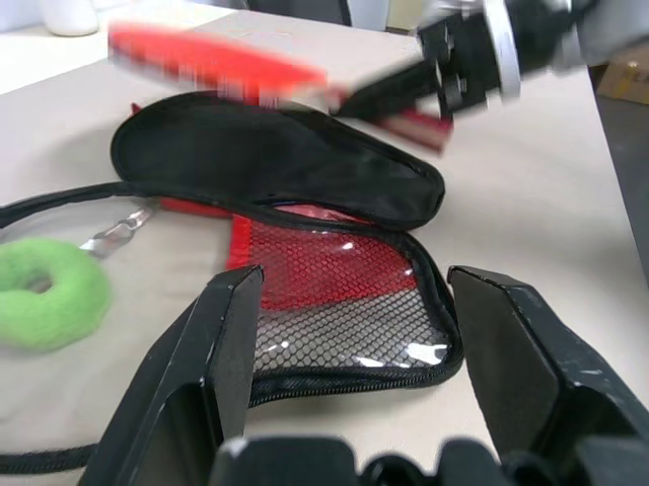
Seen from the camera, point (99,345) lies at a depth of 19.7cm.
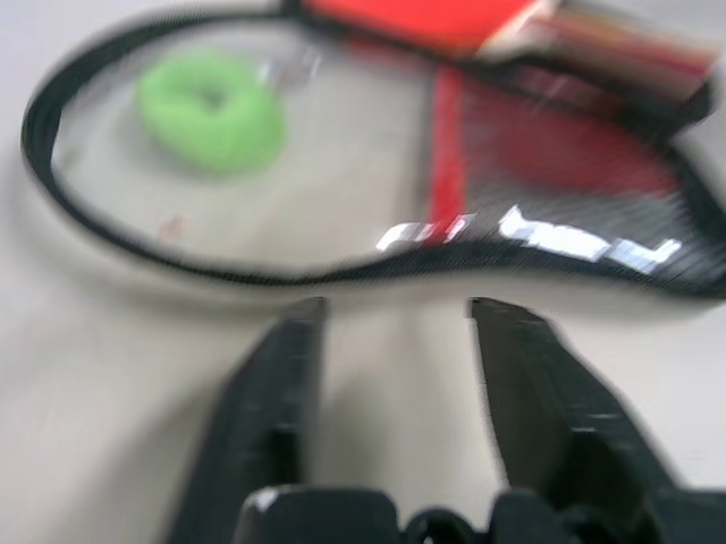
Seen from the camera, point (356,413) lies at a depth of 11.7cm.
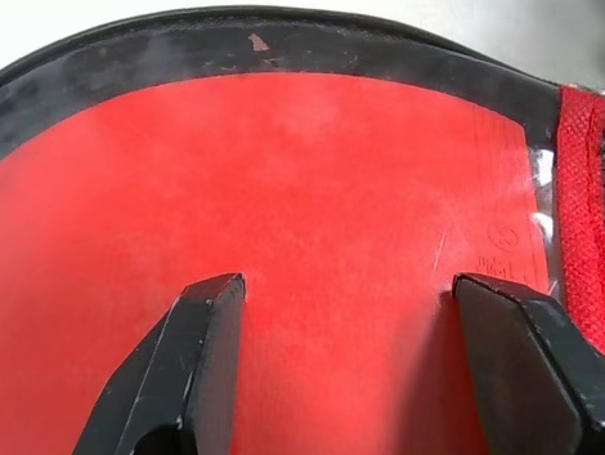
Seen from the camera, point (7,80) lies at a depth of 13.5cm.
